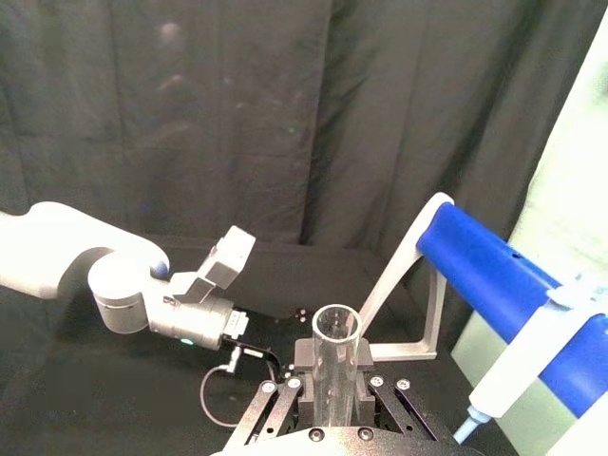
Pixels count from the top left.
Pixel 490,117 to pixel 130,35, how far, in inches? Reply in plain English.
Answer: Roughly 28.0 inches in a straight line.
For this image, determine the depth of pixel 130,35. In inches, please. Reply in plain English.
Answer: About 25.5 inches.
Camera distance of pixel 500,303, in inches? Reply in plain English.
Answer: The camera is 13.9 inches from pixel 500,303.
